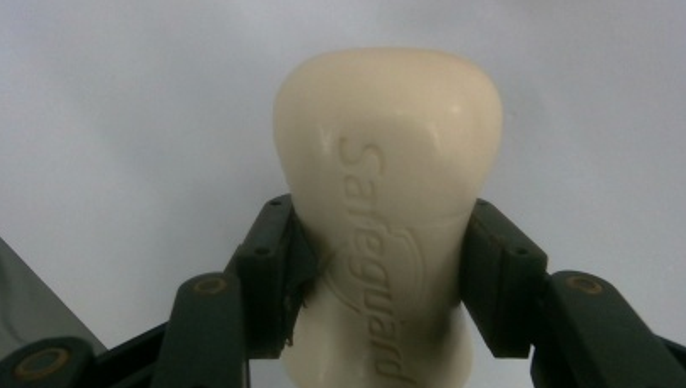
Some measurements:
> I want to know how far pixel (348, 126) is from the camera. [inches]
2.9
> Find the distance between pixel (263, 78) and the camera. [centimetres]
13.1
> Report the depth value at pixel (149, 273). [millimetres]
152
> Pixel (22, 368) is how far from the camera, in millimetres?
52
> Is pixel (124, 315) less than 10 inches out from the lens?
Yes
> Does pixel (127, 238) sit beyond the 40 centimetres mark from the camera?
No
